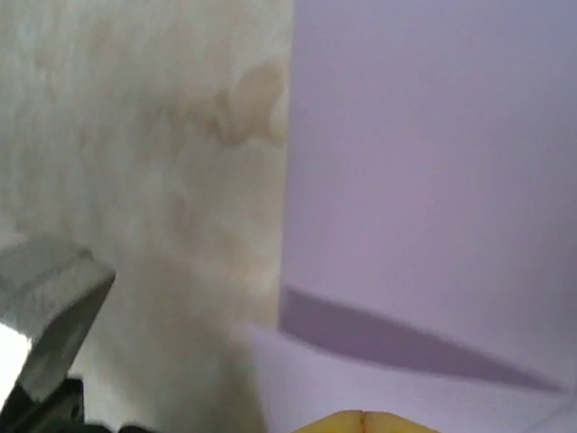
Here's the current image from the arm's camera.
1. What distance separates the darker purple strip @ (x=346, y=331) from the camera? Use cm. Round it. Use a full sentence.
The depth of the darker purple strip @ (x=346, y=331) is 16 centimeters.
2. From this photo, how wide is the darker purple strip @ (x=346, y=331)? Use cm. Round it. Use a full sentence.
The physical width of the darker purple strip @ (x=346, y=331) comes out to 1 centimeter.
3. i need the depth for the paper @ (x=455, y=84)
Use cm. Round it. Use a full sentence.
The camera sees the paper @ (x=455, y=84) at a depth of 13 centimeters.
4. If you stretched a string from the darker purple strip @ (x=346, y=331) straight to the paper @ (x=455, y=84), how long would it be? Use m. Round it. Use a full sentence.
The real-world distance between the darker purple strip @ (x=346, y=331) and the paper @ (x=455, y=84) is approximately 0.07 meters.
